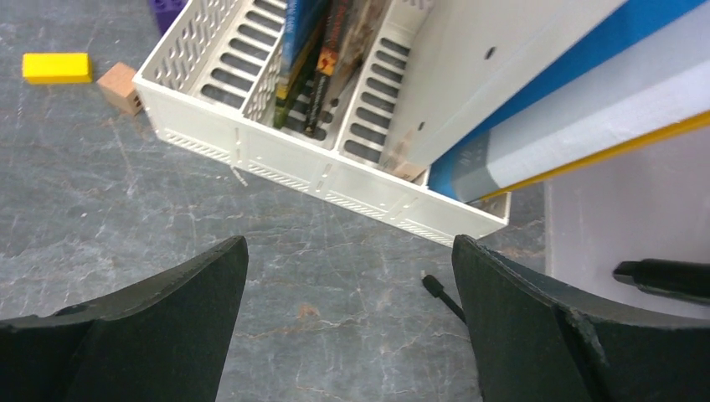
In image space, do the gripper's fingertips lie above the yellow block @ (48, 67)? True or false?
False.

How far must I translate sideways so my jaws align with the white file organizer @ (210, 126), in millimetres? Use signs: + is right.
-118

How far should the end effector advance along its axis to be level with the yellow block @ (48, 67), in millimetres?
226

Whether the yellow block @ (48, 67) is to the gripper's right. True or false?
False.

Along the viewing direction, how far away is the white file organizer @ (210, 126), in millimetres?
301

